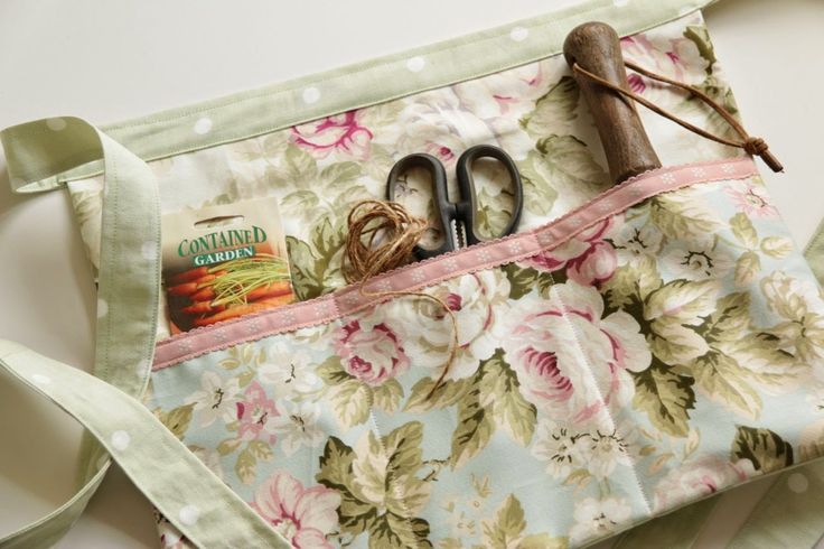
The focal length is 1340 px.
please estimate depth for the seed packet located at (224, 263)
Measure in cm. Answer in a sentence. The seed packet located at (224, 263) appears at a camera distance of 83.4 cm.
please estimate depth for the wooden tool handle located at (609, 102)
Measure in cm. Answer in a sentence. The wooden tool handle located at (609, 102) appears at a camera distance of 84.2 cm.
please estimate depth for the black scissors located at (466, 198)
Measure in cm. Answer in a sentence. The black scissors located at (466, 198) appears at a camera distance of 83.9 cm.
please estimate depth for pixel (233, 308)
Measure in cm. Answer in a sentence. Pixel (233, 308) appears at a camera distance of 82.8 cm.
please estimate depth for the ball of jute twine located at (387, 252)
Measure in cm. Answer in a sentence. The ball of jute twine located at (387, 252) appears at a camera distance of 80.7 cm.
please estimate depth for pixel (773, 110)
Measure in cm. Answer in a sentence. Pixel (773, 110) appears at a camera distance of 90.6 cm.
